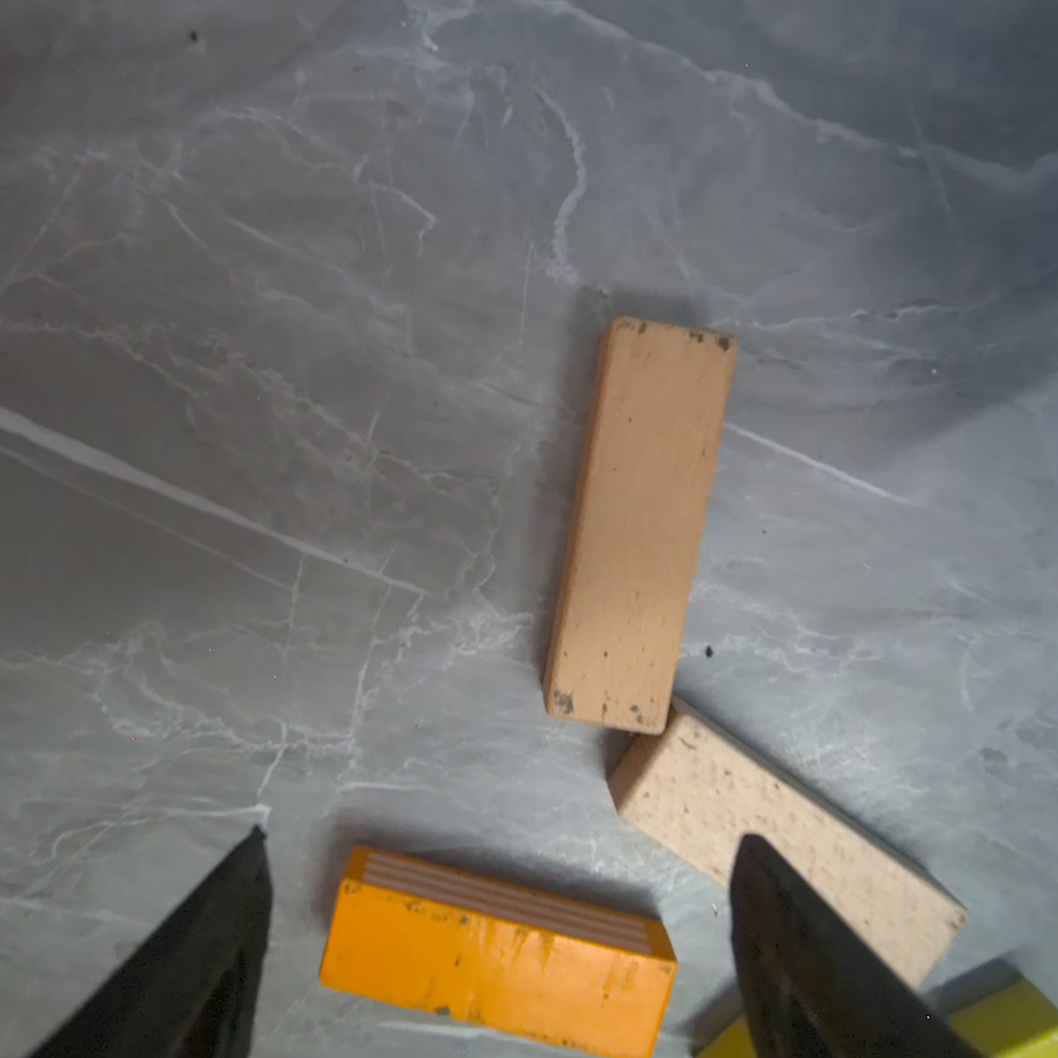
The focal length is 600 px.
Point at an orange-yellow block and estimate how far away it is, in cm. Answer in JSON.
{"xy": [450, 944], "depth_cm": 14.8}
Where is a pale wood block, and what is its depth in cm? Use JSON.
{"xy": [665, 368], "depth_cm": 13.5}
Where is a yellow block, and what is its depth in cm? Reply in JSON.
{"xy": [1012, 1026], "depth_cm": 15.6}
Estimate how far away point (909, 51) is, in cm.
14.3
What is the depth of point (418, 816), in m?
0.160
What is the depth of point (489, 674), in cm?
15.6
